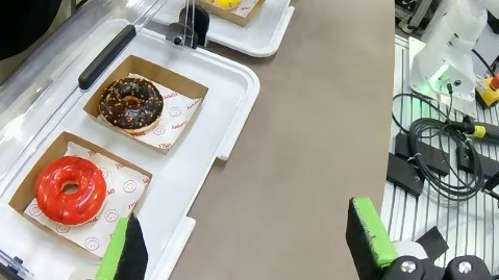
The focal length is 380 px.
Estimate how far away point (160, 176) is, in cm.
49.8
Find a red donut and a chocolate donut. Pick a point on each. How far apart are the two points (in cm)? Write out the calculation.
Red donut: pixel (76, 208), depth: about 42.1 cm
Chocolate donut: pixel (131, 102), depth: about 53.6 cm
Gap in the image plane: about 13.6 cm
Depth gap = 53.6 - 42.1 = 11.5 cm
Distance = sqrt(gap in the image plane^2 + depth gap^2) = sqrt(13.6^2 + 11.5^2) = 17.8 cm
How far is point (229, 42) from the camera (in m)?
0.653
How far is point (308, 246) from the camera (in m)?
0.471
